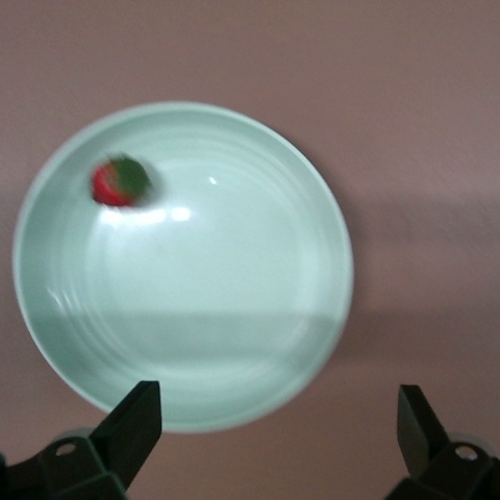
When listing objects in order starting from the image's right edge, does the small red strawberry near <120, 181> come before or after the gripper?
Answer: after
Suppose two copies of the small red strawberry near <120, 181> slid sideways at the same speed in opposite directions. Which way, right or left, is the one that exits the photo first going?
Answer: left
